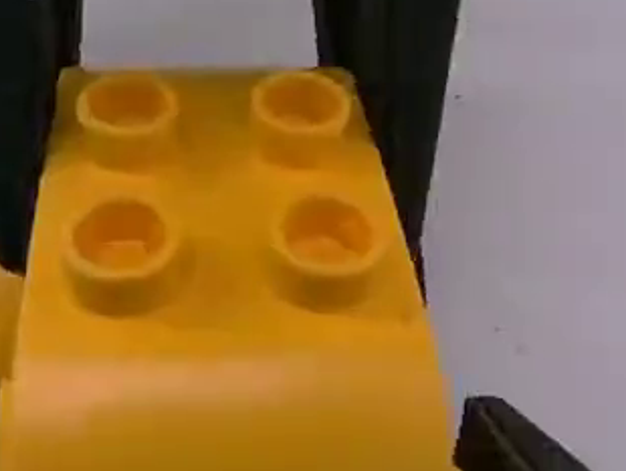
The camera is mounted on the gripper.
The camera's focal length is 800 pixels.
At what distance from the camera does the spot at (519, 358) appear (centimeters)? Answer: 13.5 cm.
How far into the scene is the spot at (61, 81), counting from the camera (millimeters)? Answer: 83 mm.
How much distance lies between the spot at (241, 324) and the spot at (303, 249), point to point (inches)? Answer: 0.4 in.
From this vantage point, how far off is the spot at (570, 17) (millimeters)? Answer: 207 mm.
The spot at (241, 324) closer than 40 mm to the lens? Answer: No.
